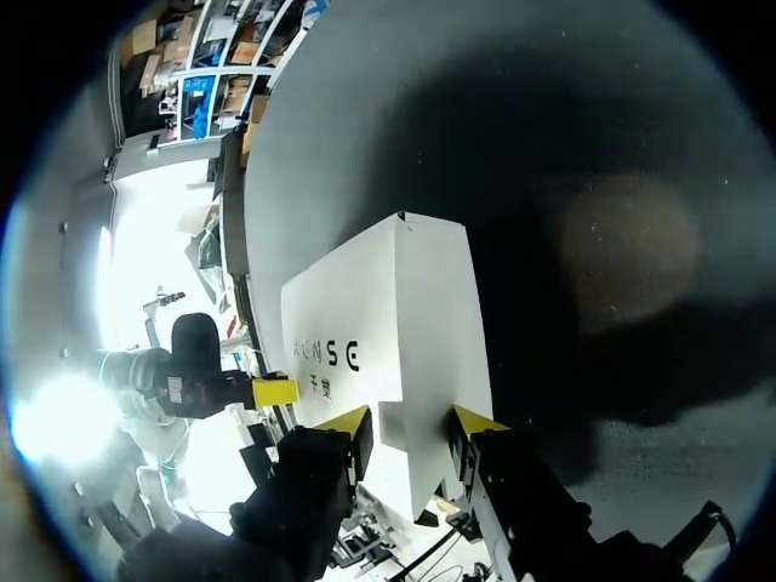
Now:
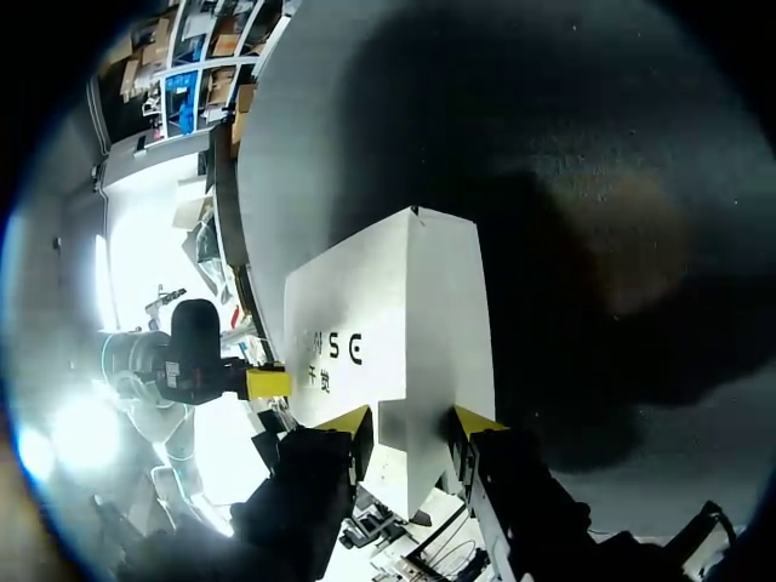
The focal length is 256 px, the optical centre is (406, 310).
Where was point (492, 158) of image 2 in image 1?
[490, 168]
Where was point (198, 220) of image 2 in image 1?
[203, 226]
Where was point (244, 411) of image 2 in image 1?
[234, 424]
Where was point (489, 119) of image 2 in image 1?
[488, 132]
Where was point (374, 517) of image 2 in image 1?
[359, 538]
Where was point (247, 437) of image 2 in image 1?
[236, 449]
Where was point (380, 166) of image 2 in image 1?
[383, 177]
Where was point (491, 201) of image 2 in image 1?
[488, 210]
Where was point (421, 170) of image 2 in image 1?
[422, 181]
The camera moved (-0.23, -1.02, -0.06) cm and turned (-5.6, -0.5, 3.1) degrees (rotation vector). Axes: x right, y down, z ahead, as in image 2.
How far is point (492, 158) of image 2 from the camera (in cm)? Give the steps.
Match in image 1: (490, 168)
Lens distortion: too large to triangulate
Depth ≈ 9.9 cm
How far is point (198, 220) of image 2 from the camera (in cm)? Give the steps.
Match in image 1: (203, 226)
Lens distortion: too large to triangulate
Depth ≈ 214.5 cm
